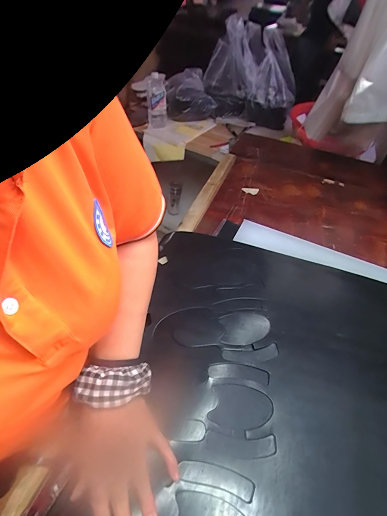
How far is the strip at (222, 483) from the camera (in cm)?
33.3
